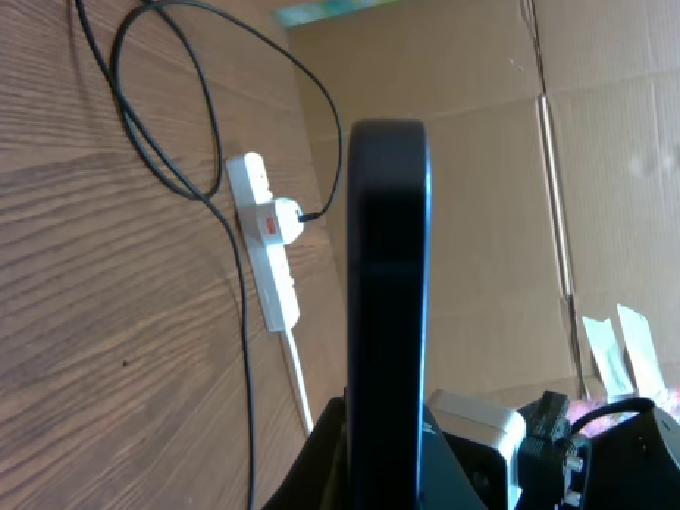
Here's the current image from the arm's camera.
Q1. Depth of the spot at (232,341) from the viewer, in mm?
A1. 481 mm

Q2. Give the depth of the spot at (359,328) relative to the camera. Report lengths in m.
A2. 0.06 m

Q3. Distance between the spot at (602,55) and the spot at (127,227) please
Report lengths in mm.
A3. 836 mm

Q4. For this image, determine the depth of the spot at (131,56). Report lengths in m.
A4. 0.40 m

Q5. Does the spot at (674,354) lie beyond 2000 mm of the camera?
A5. no

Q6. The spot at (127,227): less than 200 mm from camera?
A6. no

